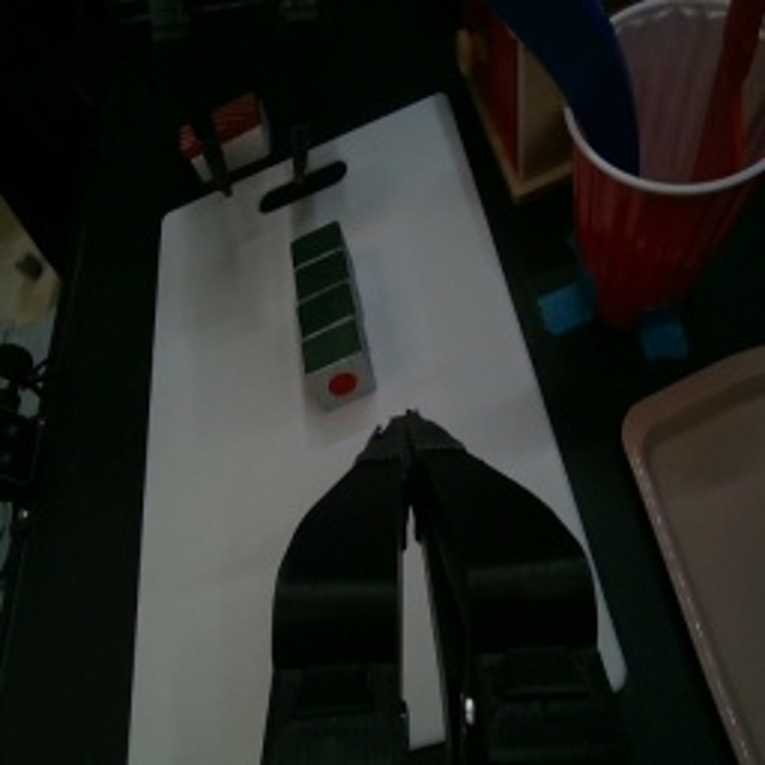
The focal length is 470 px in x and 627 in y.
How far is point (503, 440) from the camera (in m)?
0.27
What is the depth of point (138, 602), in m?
0.28
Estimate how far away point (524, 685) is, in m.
0.07
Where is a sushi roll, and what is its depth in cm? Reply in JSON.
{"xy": [327, 315], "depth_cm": 28.5}
